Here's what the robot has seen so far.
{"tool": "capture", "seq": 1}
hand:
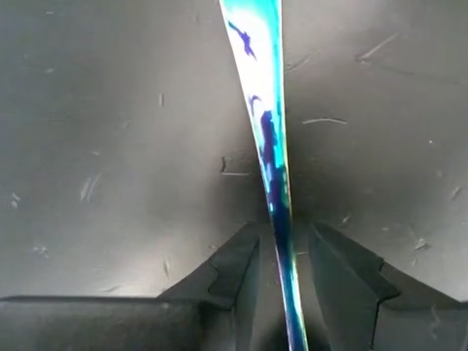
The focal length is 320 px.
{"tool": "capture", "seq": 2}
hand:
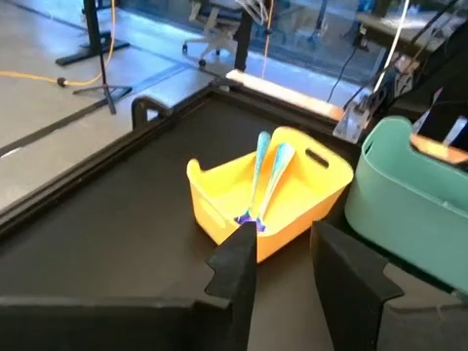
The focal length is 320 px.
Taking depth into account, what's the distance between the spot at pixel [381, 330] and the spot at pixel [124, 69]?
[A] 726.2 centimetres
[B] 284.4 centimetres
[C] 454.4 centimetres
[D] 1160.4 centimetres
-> B
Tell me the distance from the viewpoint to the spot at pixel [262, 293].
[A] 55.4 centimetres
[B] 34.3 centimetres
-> B
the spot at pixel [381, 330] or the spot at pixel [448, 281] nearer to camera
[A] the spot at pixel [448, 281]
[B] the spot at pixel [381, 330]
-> B
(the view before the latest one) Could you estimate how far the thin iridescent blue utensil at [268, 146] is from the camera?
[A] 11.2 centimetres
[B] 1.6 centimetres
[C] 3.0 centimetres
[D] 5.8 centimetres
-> A
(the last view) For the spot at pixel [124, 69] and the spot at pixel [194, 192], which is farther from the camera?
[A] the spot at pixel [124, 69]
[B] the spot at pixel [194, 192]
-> A
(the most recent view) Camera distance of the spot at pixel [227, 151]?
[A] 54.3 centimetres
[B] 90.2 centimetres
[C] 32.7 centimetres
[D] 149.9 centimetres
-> A
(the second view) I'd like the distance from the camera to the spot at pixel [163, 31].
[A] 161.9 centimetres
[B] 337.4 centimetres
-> B
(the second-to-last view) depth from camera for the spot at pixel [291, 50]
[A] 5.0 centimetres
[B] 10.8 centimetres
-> B
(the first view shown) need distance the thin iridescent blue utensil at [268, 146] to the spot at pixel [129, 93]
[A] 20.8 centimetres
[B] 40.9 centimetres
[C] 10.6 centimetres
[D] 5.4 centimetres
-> D
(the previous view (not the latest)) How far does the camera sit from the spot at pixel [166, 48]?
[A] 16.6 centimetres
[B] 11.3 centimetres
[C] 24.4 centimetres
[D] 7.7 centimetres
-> B
